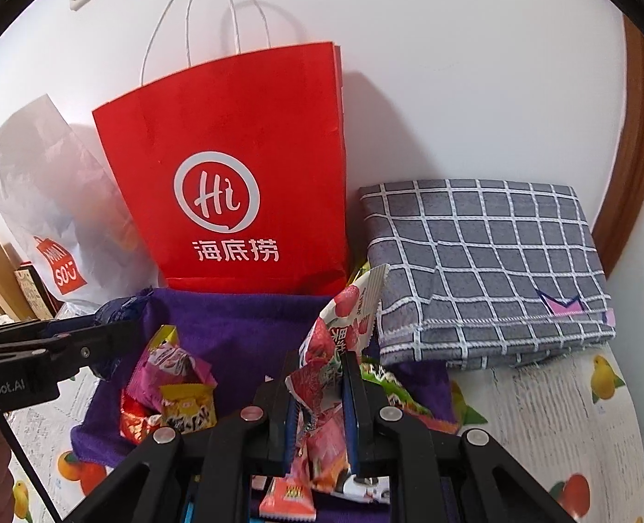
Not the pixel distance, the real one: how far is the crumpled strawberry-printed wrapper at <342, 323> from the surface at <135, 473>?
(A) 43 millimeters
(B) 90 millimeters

(B)

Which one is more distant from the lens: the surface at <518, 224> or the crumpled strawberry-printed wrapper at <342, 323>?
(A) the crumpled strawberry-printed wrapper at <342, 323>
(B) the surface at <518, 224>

(B)

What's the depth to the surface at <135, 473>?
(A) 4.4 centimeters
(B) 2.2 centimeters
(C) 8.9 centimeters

(A)

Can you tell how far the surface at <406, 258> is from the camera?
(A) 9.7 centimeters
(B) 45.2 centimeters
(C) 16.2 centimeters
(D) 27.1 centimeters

(D)

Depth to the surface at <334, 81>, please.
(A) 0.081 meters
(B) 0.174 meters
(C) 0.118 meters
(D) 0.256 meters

(B)

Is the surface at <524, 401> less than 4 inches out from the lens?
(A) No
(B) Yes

(A)

